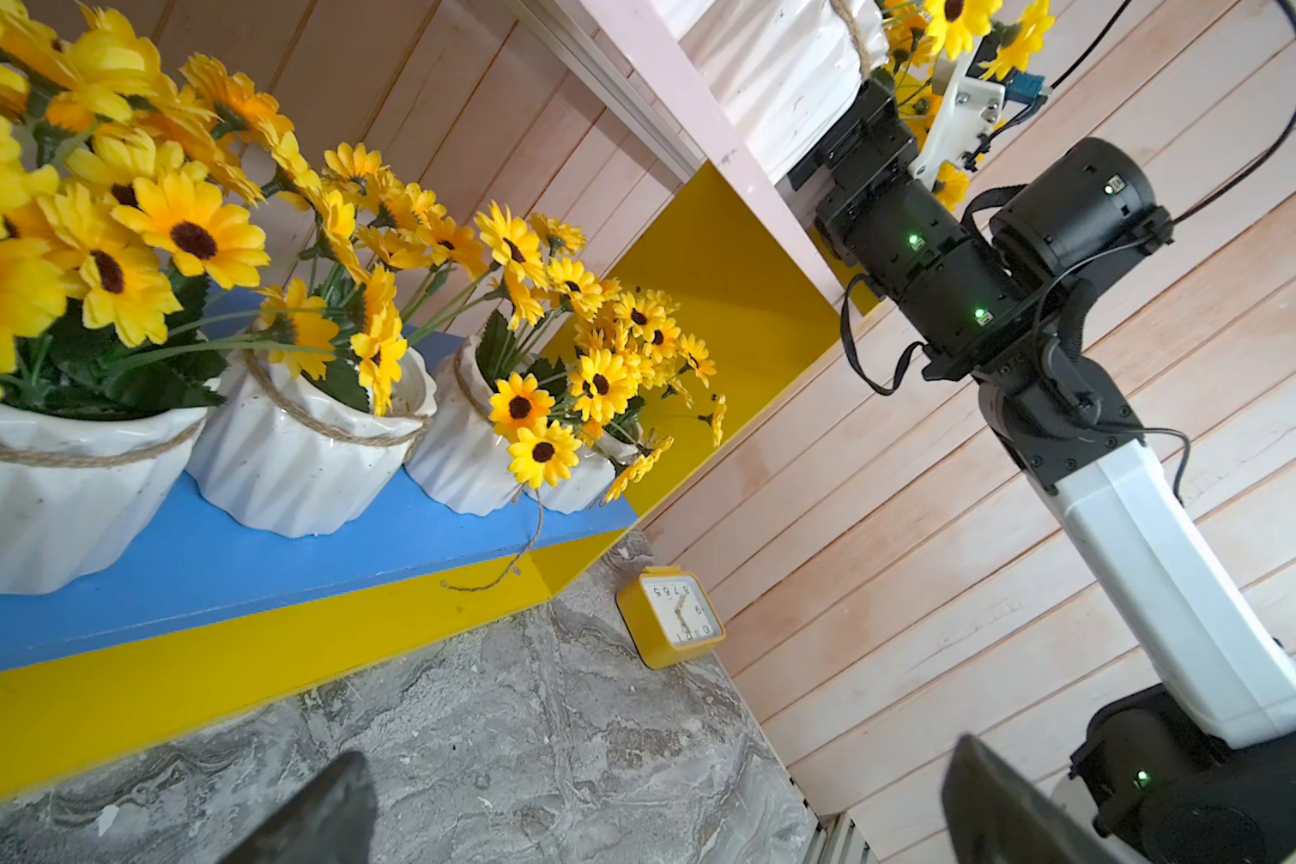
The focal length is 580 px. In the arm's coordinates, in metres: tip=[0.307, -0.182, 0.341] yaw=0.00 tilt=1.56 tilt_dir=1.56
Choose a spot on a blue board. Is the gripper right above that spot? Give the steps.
Blue board: pixel (202, 571)
Going straight down, the gripper lands: below the image
Error right in the image ≈ -0.096 m
Error up in the image ≈ 0.129 m
Image right, in the arm's axes = (cos(yaw), sin(yaw)) = (cos(0.00), sin(0.00)) = (1.000, 0.000)
Image up, in the arm's axes = (-sin(yaw), cos(yaw)) = (0.000, 1.000)
Move = error right × image right + error up × image up = -0.096 × (1.000, 0.000) + 0.129 × (0.000, 1.000) = (-0.096, 0.129) m
New position = tip + move = (0.307, -0.182) + (-0.096, 0.129) = (0.211, -0.053) m
Distance to move = √((-0.096)² + 0.129²) = 0.161 m
Lined up (within 0.02 m)? 0.161 ≥ 0.02, so no
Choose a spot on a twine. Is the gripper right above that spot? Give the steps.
Twine: pixel (305, 418)
Going straight down, the gripper lands: below the image
Error right in the image ≈ -0.099 m
Error up in the image ≈ 0.157 m
Image right, in the arm's axes = (cos(yaw), sin(yaw)) = (cos(0.00), sin(0.00)) = (1.000, 0.000)
Image up, in the arm's axes = (-sin(yaw), cos(yaw)) = (0.000, 1.000)
Move = error right × image right + error up × image up = -0.099 × (1.000, 0.000) + 0.157 × (0.000, 1.000) = (-0.099, 0.157) m
New position = tip + move = (0.307, -0.182) + (-0.099, 0.157) = (0.208, -0.025) m
Distance to move = √((-0.099)² + 0.157²) = 0.186 m
Lined up (within 0.02 m)? 0.186 ≥ 0.02, so no
